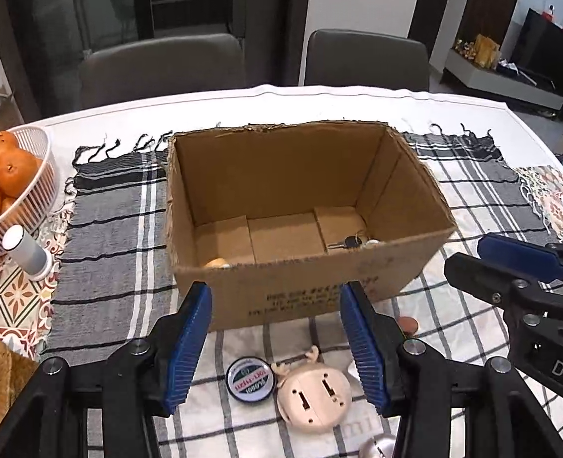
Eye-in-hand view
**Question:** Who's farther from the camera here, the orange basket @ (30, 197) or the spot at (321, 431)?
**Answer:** The orange basket @ (30, 197).

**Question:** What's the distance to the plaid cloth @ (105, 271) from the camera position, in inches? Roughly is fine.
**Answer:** 13 inches.

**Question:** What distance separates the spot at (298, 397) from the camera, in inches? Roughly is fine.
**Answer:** 10 inches.

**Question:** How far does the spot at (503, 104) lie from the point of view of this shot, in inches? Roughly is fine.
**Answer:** 30 inches.

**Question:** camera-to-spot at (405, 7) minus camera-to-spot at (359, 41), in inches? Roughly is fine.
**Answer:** 21 inches.

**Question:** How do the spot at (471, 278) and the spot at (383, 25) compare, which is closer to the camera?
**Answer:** The spot at (471, 278).

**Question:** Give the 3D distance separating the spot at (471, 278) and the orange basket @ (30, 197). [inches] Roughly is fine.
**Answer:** 19 inches.

